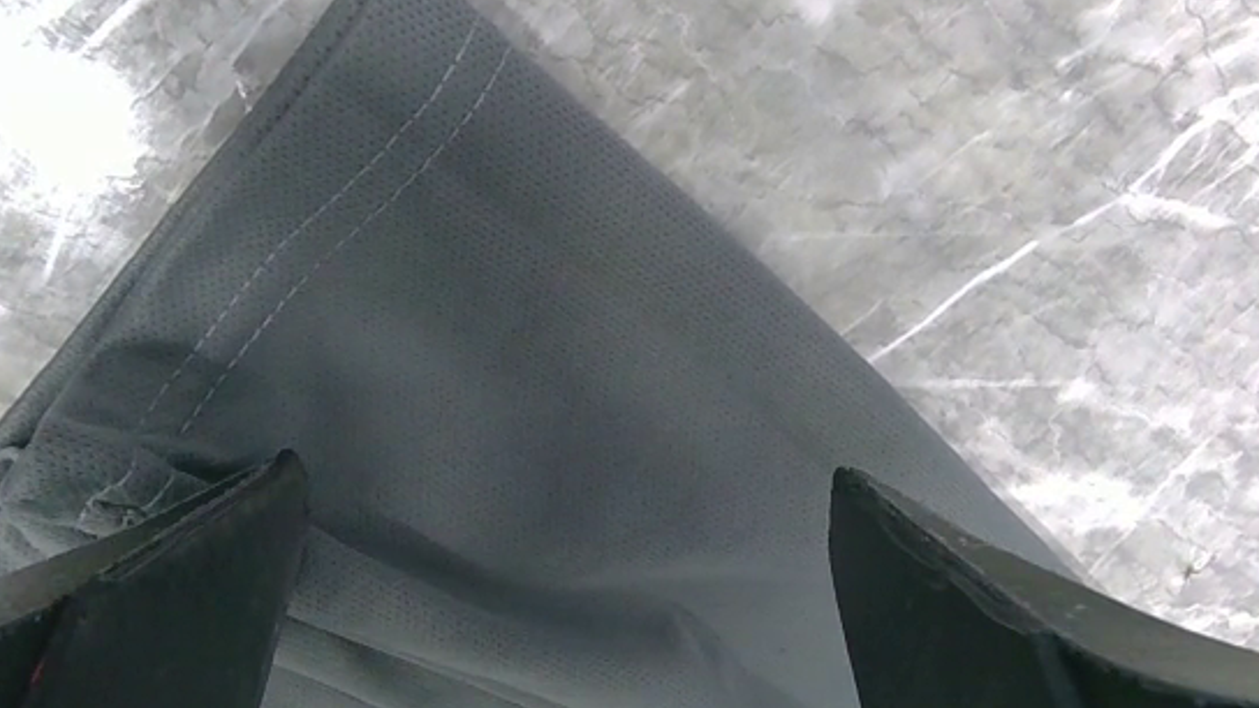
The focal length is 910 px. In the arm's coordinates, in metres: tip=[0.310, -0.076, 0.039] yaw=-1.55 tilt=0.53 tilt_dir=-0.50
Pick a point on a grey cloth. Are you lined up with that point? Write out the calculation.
Grey cloth: at (561, 699)
Spot straight below the gripper: (531, 412)
Gap right in the image ≈ 0.004 m
Gap up in the image ≈ -0.069 m
Image right, in the arm's axes = (cos(yaw), sin(yaw)) = (cos(-1.55), sin(-1.55)) = (0.021, -1.000)
Image up, in the arm's axes = (-sin(yaw), cos(yaw)) = (1.000, 0.021)
Move = gap right * image right + gap up * image up = 0.004 * (0.021, -1.000) + (-0.069) * (1.000, 0.021) = (-0.069, -0.005) m
Target = tip + move = (0.310, -0.076) + (-0.069, -0.005) = (0.241, -0.081) m
Distance to move = sqrt((-0.069)^2 + (-0.005)^2) = 0.069 m
Lined up (within 0.02 m)? 0.069 >= 0.02, so no
